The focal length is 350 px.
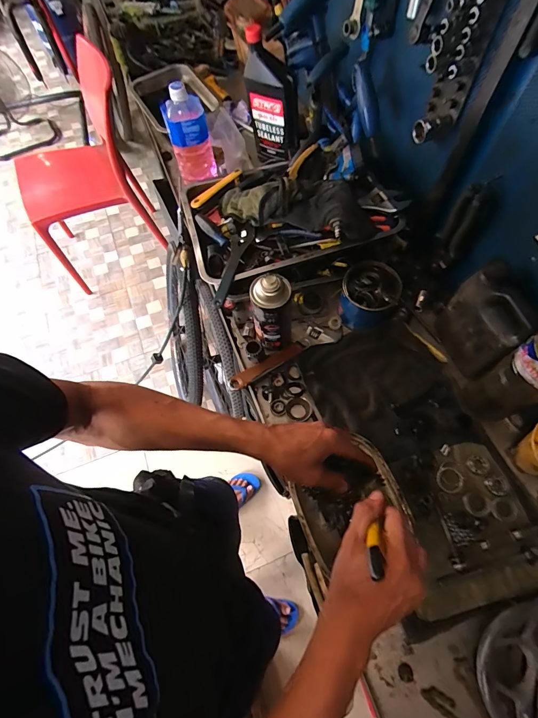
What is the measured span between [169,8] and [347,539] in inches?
64.02

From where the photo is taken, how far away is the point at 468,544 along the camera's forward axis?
0.507 m

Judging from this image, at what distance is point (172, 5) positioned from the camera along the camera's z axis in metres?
1.162

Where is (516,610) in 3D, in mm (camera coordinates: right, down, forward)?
(328, 331, 446)

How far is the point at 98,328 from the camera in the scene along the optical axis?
1.722 m

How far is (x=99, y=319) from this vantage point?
173.1cm

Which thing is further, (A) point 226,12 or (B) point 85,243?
(B) point 85,243

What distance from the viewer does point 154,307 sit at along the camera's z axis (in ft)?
5.719

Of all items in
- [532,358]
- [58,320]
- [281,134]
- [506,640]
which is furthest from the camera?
[58,320]

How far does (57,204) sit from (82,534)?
1584 millimetres

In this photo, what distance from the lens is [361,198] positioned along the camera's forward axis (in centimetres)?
64.7

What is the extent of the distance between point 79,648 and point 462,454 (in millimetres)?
556

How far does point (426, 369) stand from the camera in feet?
2.029

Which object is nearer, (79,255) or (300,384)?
(300,384)

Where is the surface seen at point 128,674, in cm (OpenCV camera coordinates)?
(-8.9, 20.3, 22.9)

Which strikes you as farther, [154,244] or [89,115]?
[89,115]

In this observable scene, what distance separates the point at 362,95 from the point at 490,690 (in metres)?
0.897

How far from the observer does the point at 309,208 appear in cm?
60.9

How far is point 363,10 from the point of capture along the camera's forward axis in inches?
23.21

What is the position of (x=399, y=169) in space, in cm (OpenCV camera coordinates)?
(24.0, -34.6, 61.7)

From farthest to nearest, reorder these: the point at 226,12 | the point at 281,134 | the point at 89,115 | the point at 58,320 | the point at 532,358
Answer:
1. the point at 89,115
2. the point at 58,320
3. the point at 226,12
4. the point at 281,134
5. the point at 532,358

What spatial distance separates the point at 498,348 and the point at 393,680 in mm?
479

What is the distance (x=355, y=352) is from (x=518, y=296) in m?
0.266
